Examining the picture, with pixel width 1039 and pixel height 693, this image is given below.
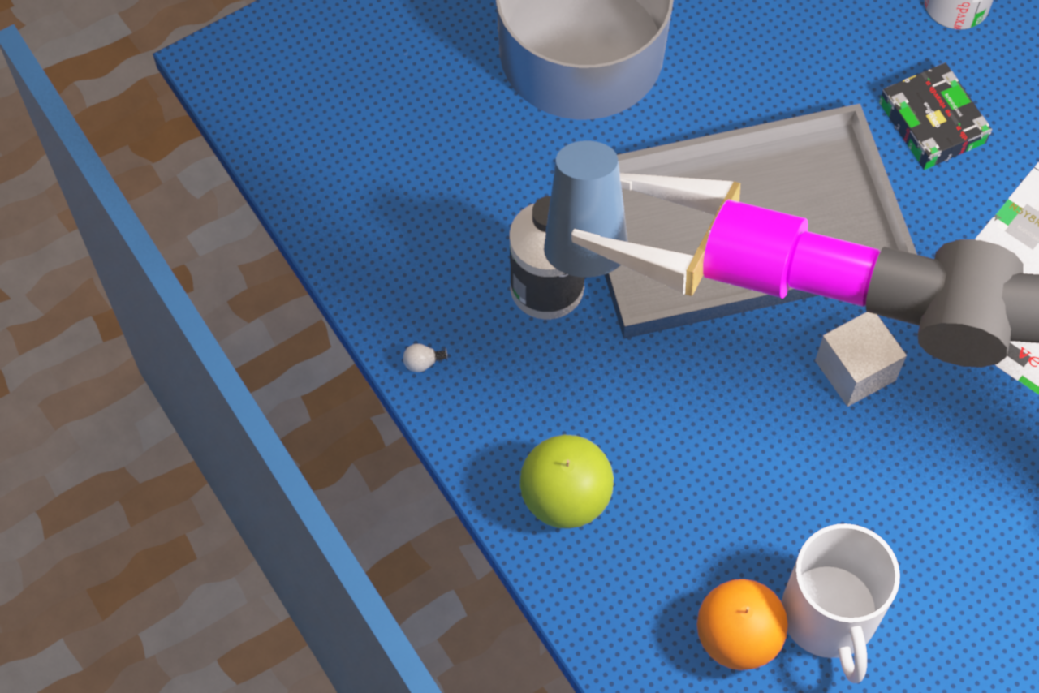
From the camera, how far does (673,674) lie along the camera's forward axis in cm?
164.2

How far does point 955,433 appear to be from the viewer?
1.738m

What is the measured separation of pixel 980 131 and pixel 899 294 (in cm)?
54.2

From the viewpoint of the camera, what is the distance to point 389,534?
2.360 meters

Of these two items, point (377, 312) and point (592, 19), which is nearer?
point (377, 312)

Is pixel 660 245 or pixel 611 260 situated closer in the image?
pixel 611 260

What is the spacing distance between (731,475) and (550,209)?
387mm

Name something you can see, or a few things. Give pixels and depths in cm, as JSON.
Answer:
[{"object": "box", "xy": [935, 116], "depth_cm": 185.2}, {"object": "mug", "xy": [842, 588], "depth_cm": 167.1}]

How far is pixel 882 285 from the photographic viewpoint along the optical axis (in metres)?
1.363

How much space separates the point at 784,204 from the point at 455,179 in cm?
31.7

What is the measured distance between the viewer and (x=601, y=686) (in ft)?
5.372

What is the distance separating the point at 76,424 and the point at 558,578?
958 mm

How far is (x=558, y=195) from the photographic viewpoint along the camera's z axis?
1429 millimetres

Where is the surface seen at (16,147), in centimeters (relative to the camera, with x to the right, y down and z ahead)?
(-68.2, -27.0, 259.8)

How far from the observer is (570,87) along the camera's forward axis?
5.998 ft

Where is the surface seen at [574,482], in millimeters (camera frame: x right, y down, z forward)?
(47, 116, 1639)

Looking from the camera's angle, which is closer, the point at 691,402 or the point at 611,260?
the point at 611,260

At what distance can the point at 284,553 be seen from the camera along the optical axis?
74.77 inches
